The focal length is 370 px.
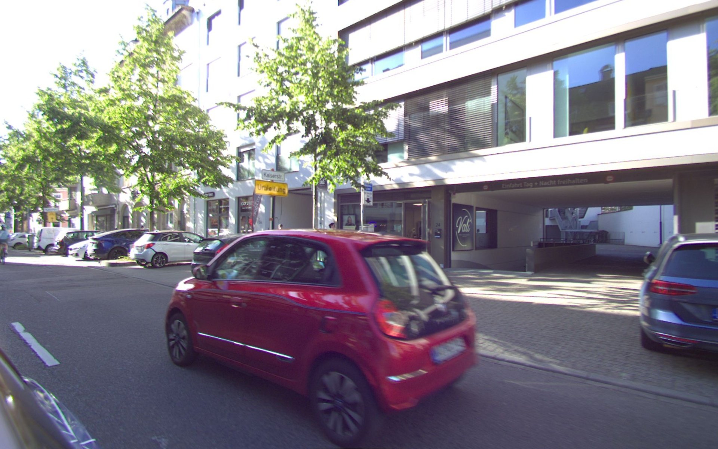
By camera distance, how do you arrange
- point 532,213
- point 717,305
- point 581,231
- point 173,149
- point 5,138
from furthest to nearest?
point 581,231 → point 5,138 → point 532,213 → point 173,149 → point 717,305

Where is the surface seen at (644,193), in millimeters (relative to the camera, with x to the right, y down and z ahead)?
(11937, -1181, 15328)

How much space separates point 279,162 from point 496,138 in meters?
11.4

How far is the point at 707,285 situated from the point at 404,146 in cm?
1129

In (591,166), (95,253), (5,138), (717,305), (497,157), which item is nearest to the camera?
(717,305)

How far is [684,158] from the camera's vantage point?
29.1 ft

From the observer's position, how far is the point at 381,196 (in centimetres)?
1525

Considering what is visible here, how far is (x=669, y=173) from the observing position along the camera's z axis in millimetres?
9764

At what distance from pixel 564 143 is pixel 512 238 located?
30.9ft

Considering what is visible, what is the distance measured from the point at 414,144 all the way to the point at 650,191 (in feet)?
31.2

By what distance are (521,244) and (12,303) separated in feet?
67.7

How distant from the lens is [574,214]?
154 ft

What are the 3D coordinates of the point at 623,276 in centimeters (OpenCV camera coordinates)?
(706, 135, 973)

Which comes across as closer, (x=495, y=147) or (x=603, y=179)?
(x=603, y=179)

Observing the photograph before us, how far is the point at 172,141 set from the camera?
16125 millimetres

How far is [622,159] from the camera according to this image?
9.67 metres

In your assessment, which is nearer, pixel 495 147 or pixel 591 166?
pixel 591 166

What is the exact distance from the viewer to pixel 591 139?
10.1 m

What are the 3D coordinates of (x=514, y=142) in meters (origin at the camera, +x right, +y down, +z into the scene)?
(5.03, -2.45, 11.68)

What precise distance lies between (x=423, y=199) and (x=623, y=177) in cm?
574

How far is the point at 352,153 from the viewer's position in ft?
32.8

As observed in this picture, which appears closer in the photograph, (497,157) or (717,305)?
(717,305)

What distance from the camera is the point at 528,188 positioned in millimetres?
13906
